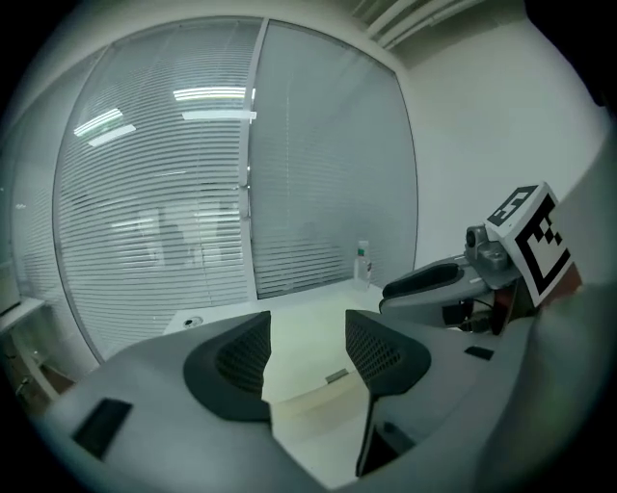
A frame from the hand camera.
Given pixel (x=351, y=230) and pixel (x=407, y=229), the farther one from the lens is pixel (x=407, y=229).
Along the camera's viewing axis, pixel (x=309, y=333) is 14.0 in out.
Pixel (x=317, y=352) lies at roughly 11.3 in from the camera.
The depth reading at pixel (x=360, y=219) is 27.5 in.
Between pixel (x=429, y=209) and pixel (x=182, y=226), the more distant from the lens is pixel (x=429, y=209).
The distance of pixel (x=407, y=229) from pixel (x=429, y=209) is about 9.7 in.
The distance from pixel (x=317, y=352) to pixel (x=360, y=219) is 23.8 in.
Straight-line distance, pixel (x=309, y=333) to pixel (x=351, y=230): 19.5 in.
